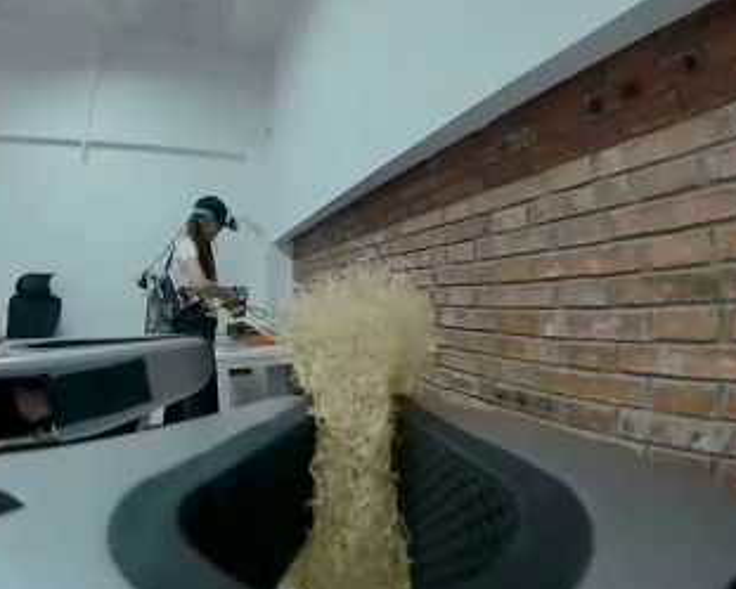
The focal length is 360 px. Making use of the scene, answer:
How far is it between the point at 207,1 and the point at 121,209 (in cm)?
171.2

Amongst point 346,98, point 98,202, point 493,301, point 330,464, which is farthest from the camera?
point 98,202

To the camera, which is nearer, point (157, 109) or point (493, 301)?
point (493, 301)

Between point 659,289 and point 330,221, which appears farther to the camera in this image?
point 330,221

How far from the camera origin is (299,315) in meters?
0.105

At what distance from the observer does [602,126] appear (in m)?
0.552

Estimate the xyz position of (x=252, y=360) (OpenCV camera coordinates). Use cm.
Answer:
(-58.1, 34.6, 178.4)

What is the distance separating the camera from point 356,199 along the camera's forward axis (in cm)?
156.4

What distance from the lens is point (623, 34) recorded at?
404mm

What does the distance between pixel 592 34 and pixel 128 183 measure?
2.805 m

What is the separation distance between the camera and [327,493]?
95 mm

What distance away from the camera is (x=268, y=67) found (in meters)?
2.651

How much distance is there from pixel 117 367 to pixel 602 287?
0.712 meters

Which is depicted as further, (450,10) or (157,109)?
(157,109)

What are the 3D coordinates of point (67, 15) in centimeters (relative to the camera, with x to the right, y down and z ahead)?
(-245.6, -212.1, 177.2)

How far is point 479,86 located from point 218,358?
1.624m

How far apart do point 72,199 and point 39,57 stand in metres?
1.272

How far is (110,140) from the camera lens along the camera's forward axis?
2126 millimetres

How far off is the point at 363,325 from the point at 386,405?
0.023 m

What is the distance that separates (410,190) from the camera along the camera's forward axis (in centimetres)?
116.4

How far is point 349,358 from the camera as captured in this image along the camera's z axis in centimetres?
10.0

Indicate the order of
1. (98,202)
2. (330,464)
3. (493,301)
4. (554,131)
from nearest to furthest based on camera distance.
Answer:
1. (330,464)
2. (554,131)
3. (493,301)
4. (98,202)

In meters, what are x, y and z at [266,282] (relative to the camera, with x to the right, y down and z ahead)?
(-0.755, -0.076, 2.611)
